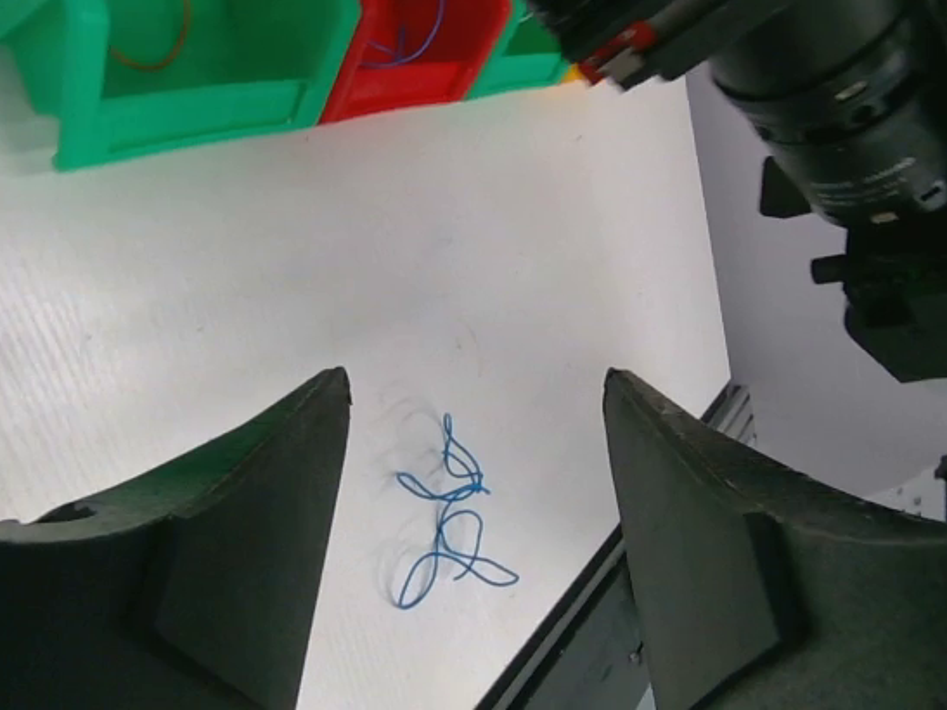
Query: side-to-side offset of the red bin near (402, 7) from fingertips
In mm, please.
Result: left 47 mm
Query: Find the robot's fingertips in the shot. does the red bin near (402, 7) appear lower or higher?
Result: higher
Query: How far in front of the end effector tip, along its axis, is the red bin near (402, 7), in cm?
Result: 31.5 cm
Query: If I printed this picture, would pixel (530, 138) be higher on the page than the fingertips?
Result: yes
